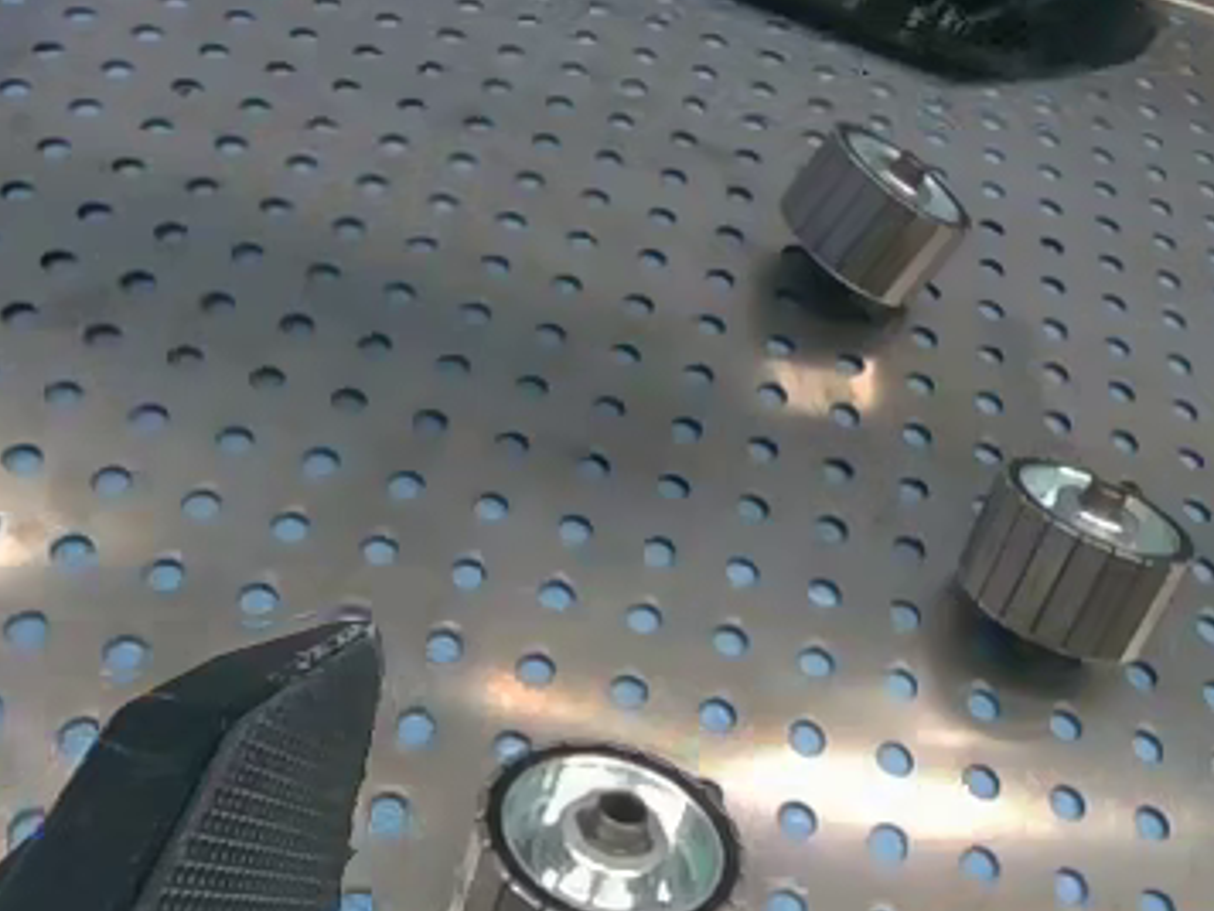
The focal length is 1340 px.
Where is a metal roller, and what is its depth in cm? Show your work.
Location: (1075, 561)
Opposite edges: (979, 512), (1165, 605)
Apparent span = sqrt((1165 - 979)^2 + (605 - 512)^2) = 208 px
Physical span: about 3.7 cm
Depth = focal length * physical span / apparent span = 1340 * 3.7 / 208 = 23.8 cm
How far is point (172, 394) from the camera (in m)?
0.242
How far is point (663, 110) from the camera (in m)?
0.336
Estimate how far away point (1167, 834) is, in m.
0.232
